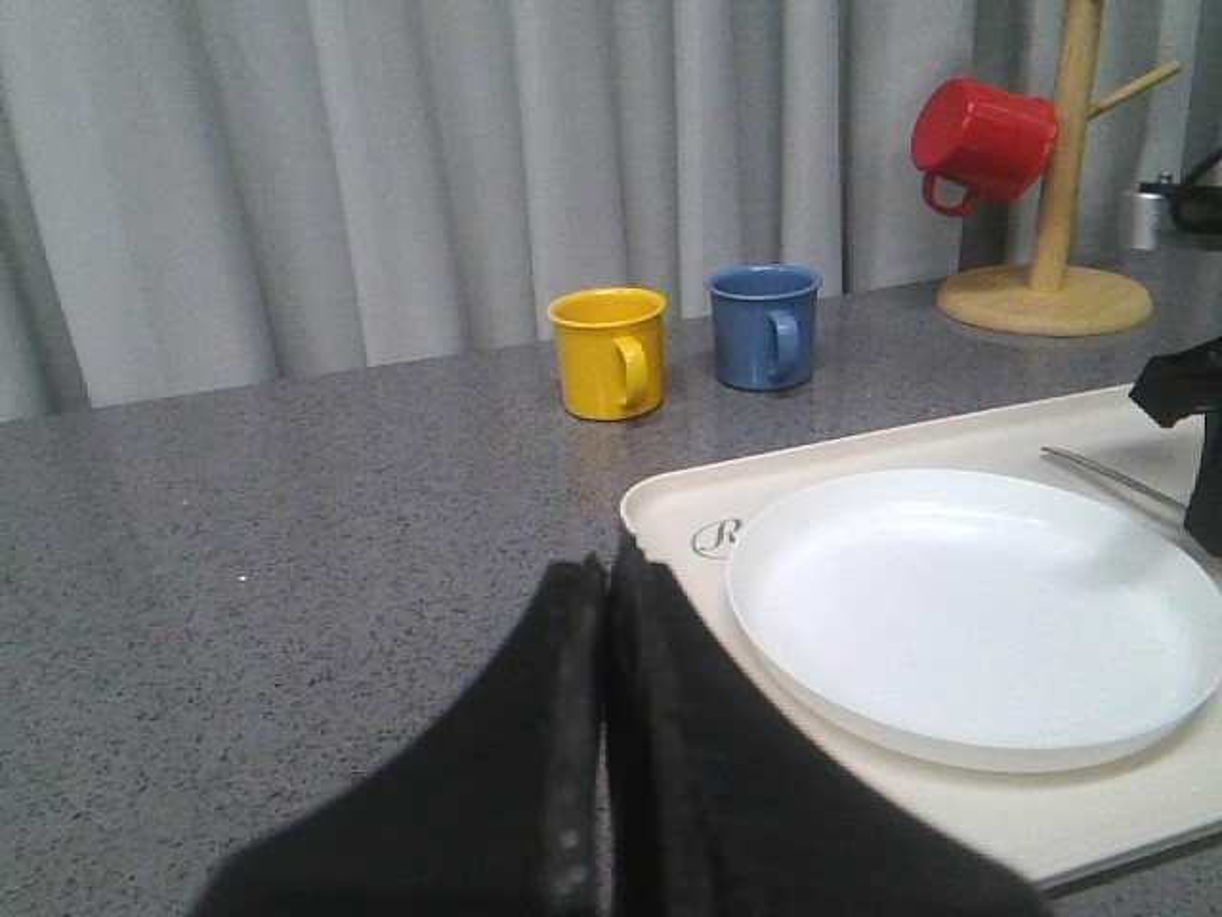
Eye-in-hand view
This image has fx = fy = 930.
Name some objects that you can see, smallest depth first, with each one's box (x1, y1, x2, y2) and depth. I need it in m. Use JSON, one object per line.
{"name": "cream tray", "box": [621, 386, 1222, 886], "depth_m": 0.292}
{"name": "white plate", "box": [727, 470, 1222, 772], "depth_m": 0.384}
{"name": "yellow mug", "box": [548, 287, 666, 420], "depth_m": 0.582}
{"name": "blue mug", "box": [706, 264, 823, 390], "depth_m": 0.613}
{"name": "gray curtain", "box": [0, 0, 1222, 418], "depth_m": 0.660}
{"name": "red mug", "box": [911, 76, 1058, 216], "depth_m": 0.662}
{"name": "wooden mug rack", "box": [938, 0, 1182, 336], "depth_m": 0.741}

